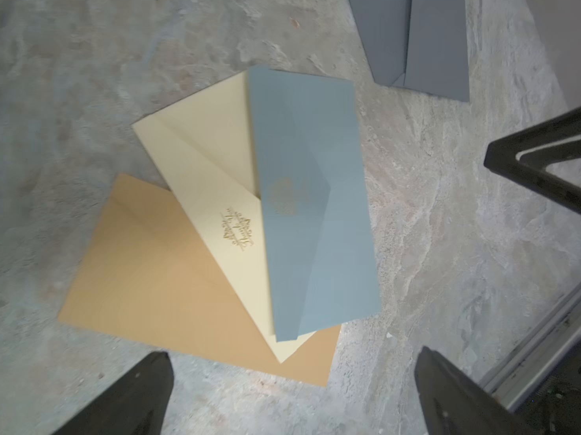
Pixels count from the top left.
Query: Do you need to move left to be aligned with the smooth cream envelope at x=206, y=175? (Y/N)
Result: Y.
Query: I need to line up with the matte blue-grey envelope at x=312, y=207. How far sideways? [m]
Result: Right by 0.016 metres.
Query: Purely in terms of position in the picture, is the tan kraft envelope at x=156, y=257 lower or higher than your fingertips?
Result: Higher.
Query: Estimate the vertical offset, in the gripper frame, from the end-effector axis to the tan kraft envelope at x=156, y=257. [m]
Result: Down by 0.033 metres.
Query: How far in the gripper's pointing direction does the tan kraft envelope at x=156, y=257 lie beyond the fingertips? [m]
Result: 0.104 metres.
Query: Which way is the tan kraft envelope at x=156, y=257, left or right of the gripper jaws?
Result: Left.
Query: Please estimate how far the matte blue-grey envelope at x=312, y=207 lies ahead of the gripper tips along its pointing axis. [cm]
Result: 15.4 centimetres.
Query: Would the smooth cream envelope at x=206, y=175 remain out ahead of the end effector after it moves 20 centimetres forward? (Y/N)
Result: N.
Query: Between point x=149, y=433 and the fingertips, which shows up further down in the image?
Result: Point x=149, y=433.
